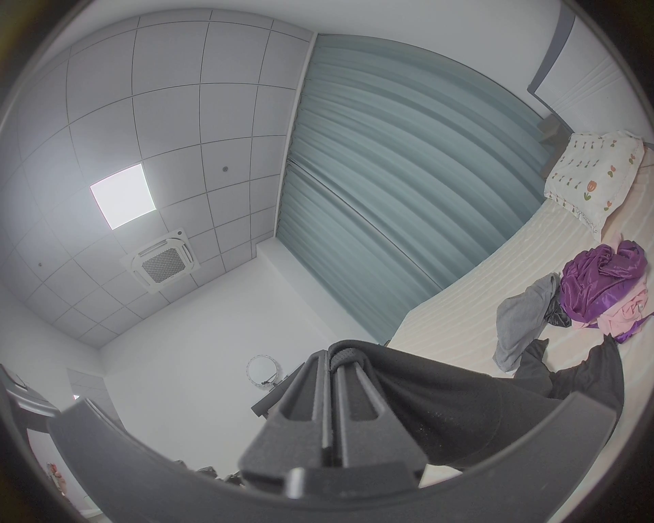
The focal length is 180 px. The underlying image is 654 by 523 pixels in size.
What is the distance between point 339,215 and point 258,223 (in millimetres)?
1552

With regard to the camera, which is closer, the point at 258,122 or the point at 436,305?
the point at 436,305

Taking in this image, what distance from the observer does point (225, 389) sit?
208.0cm

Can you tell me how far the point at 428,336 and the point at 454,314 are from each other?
20.0cm

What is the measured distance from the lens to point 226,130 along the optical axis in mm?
1427

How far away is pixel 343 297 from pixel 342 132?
91.02 inches

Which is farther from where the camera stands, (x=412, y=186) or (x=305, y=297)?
(x=305, y=297)

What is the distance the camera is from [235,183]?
6.627ft

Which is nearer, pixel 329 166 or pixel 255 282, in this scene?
pixel 329 166

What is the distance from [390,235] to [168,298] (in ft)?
11.471

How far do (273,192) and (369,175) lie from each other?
65.02 inches

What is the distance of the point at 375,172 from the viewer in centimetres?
157.0

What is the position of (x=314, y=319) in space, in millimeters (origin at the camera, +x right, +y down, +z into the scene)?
(-196, 971, 2920)

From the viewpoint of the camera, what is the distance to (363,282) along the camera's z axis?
2.391m

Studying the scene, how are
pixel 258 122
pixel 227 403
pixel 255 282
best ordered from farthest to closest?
1. pixel 255 282
2. pixel 227 403
3. pixel 258 122

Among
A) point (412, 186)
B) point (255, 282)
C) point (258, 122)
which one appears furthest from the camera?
point (255, 282)

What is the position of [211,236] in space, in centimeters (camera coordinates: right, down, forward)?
(-170.2, -37.1, 231.1)

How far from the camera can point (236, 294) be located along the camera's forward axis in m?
2.969

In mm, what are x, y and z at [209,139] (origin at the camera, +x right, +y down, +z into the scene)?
(-1193, -1254, 1376)

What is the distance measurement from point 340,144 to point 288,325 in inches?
109.64

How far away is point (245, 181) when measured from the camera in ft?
6.946

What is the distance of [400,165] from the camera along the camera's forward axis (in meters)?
1.383

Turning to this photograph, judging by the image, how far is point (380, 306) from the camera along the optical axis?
235.8 centimetres
